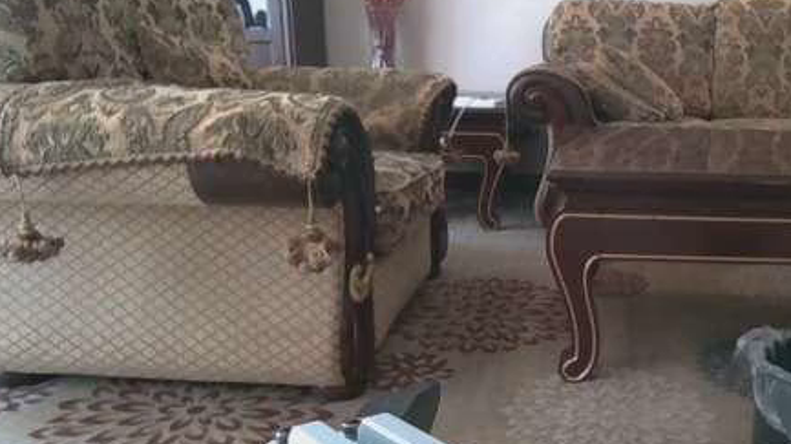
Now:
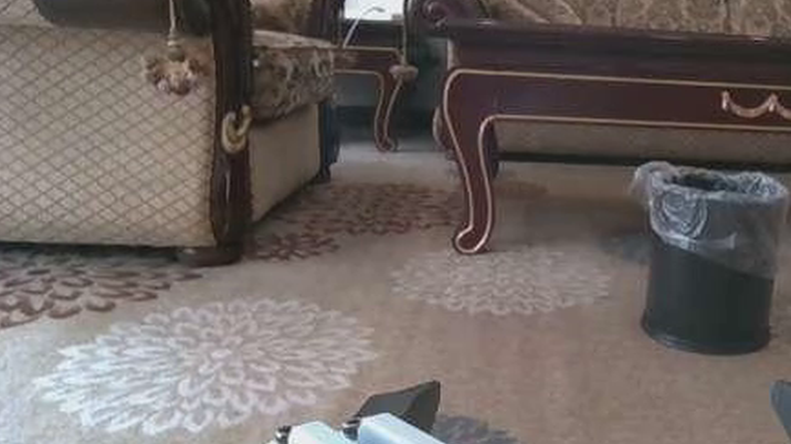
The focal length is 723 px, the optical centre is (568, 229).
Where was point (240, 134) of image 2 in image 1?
[365, 281]
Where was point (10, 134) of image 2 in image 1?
[172, 289]
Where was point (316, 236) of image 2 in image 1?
[431, 357]
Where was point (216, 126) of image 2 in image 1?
[345, 279]
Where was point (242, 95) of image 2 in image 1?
[366, 244]
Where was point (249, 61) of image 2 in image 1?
[372, 209]
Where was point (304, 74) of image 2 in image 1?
[419, 204]
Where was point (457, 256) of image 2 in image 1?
[564, 385]
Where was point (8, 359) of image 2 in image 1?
out of view
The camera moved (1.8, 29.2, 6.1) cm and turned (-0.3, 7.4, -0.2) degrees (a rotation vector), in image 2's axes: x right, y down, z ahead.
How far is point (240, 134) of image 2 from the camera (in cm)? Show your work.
Same point in image 1: (365, 281)
Lens distortion: small
Corrected for the turn = (365, 281) rotated by (0.3, -7.4, 0.2) degrees = (260, 279)
Disparity in y = 279 - 134 = 145 px
Pixels from centre = 279 - 229 = 50 px
Depth = (focal length * move down - pixels from centre * move ahead) / disparity = (723 * 29.2 - 50 * 6.1) / 145 = (21111.6 - 305) / 145 = 20806.6 / 145 = 143.5 cm
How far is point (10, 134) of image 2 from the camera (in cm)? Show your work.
Same point in image 1: (172, 289)
Lens distortion: too large to triangulate
Depth by eye ≈ 129.5 cm
